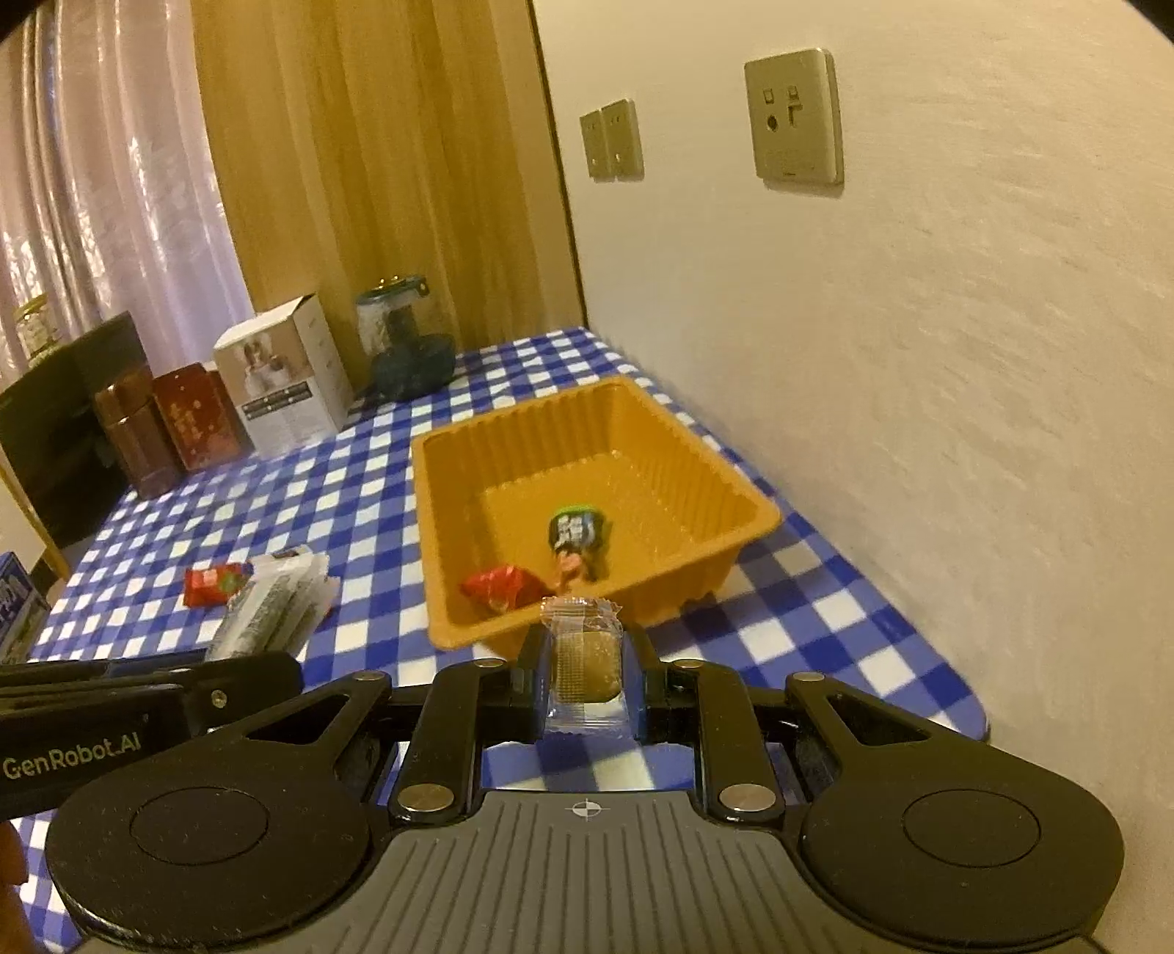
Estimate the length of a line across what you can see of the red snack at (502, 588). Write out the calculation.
True size ≈ 4.4 cm
Endpoints: (473, 599), (537, 577)
Apparent size = √((537 - 473)² + (599 - 577)²) = 68 px
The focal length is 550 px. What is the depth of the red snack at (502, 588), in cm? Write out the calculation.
Depth = focal length · true size / apparent size = 550 · 4.4 / 68 = 35.6 cm
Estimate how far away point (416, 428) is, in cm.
66.7
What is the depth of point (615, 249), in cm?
64.9
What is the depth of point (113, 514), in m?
0.66
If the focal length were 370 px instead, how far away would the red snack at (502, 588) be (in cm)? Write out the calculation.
Depth = focal length · true size / apparent size = 370 · 4.4 / 68 = 23.9 cm
